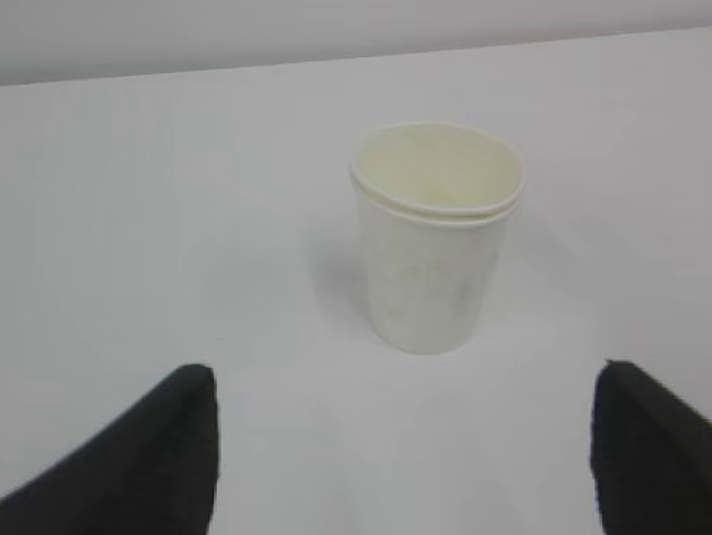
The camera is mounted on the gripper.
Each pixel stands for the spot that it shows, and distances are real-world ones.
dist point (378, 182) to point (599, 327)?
~13.1cm.

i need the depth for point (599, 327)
~34.7cm.

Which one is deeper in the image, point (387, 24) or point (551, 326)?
Point (387, 24).

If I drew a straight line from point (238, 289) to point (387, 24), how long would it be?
~31.7cm.

